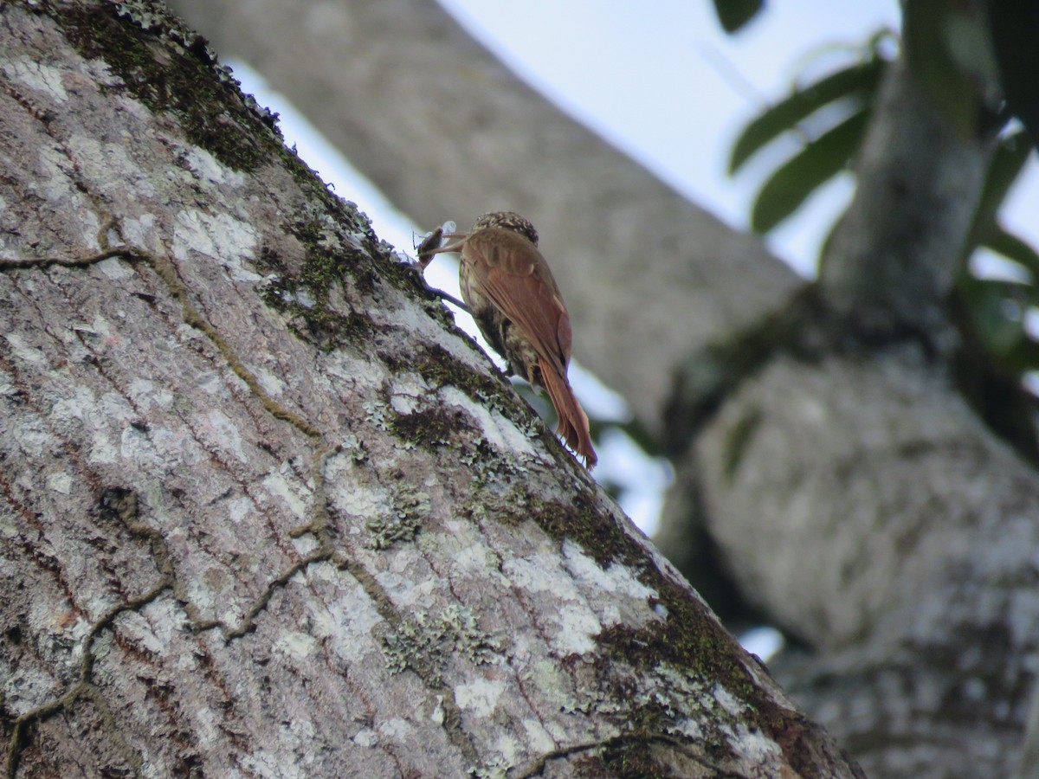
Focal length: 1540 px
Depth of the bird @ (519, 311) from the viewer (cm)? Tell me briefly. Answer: Depth: 96.2 cm.
